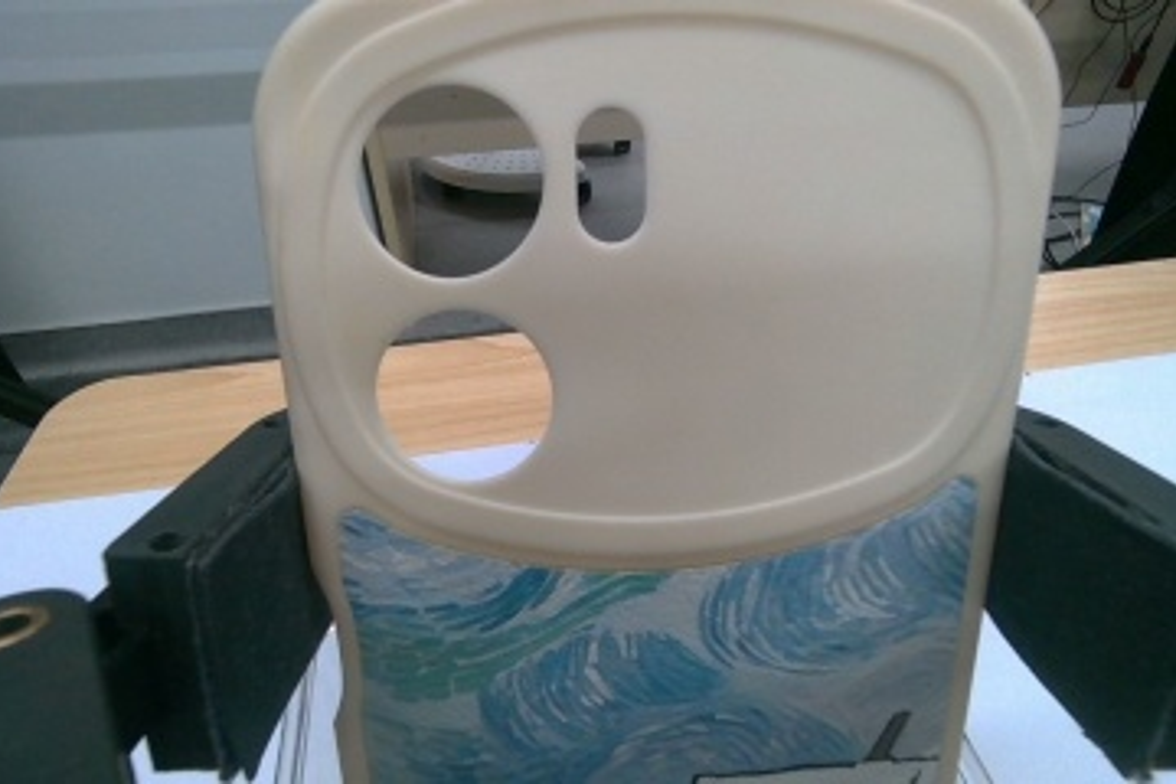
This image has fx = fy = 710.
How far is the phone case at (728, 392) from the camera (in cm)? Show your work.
Physical span ≈ 7.6 cm
Edges: (289, 392), (1014, 392)
Span in pixels = 1014 − 289 = 725 px
Distance = focal length × physical span / span in pixels = 710 × 7.6 / 725 = 7.4 cm
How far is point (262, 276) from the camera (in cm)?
127.1
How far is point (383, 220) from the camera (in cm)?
129.0
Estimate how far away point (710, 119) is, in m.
0.066
